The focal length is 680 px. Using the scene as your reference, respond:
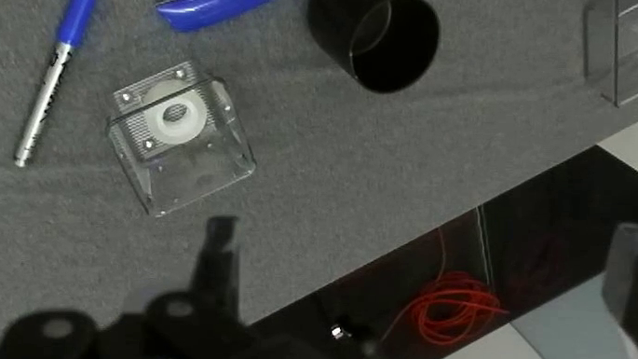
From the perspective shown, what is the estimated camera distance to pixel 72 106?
0.579 meters

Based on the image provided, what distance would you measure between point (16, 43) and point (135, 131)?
4.57 inches

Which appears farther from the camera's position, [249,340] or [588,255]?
[588,255]

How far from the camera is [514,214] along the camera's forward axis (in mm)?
2001

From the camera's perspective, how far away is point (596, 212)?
2121mm

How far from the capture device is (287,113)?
0.667m

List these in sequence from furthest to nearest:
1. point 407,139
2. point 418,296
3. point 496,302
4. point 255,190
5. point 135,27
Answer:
point 496,302 → point 418,296 → point 407,139 → point 255,190 → point 135,27

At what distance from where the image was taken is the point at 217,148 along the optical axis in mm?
609

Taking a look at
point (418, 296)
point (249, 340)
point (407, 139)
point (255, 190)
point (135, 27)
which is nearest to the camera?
point (249, 340)

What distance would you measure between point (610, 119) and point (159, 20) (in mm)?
580

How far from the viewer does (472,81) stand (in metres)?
0.739

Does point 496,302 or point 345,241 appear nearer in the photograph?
point 345,241

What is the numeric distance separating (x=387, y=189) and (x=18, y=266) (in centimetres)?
39.0

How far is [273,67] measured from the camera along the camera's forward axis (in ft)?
2.080

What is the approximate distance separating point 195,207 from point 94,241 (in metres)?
0.102

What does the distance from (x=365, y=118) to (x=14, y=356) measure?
0.622 metres

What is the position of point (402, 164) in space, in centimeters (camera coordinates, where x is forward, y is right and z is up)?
(76.2, 9.3, 1.7)

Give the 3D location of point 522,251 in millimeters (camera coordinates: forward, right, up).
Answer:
(2094, 616, -218)

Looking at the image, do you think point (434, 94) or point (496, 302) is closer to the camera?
point (434, 94)

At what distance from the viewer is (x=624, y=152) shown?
108.0 centimetres

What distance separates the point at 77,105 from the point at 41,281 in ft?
0.620

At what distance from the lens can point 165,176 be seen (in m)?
0.589

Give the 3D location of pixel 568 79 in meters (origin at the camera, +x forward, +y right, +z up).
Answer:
(0.796, 0.288, 0.116)
